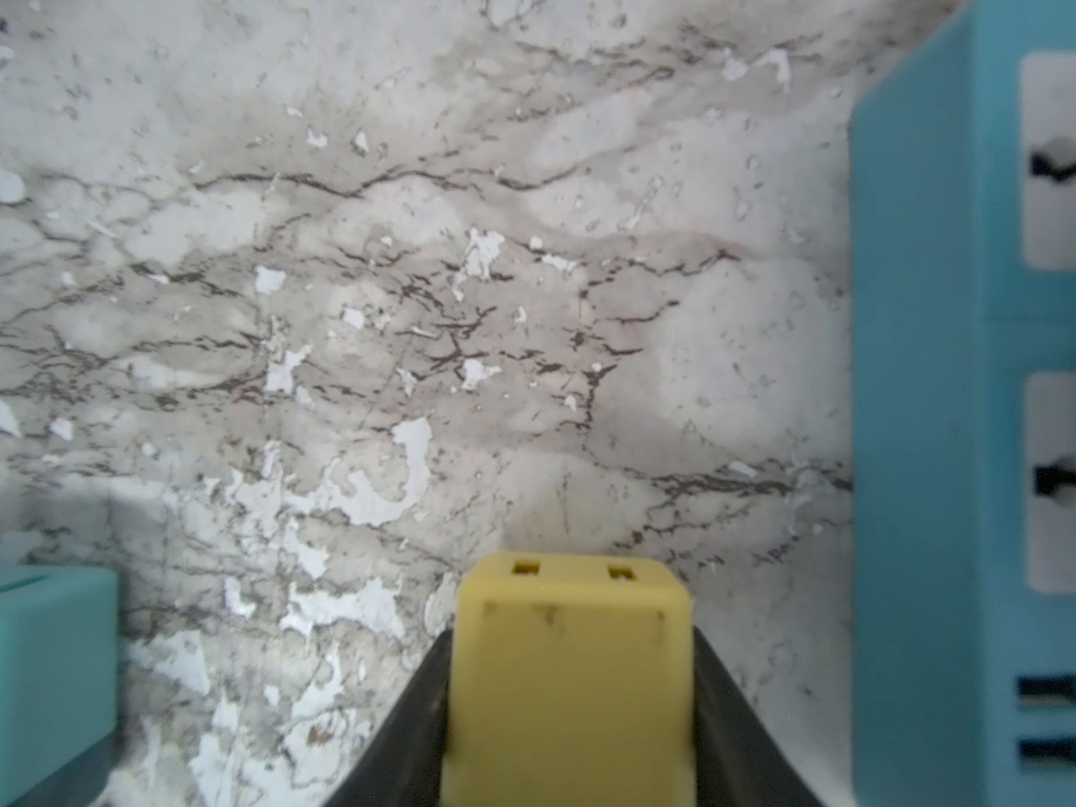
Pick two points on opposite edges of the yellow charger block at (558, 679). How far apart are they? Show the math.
Physical span ~ 3.9 cm
Opposite edges: (450, 679), (693, 679)
Apparent span = 693 - 450 = 243 px
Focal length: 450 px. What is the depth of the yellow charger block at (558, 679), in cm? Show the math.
Depth = focal length * physical span / apparent span = 450 * 3.9 / 243 = 7.2 cm
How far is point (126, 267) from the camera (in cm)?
10.1
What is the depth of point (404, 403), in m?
0.102
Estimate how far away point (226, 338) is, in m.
0.101
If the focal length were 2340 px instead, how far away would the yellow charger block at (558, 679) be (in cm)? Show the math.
Depth = focal length * physical span / apparent span = 2340 * 3.9 / 243 = 37.6 cm
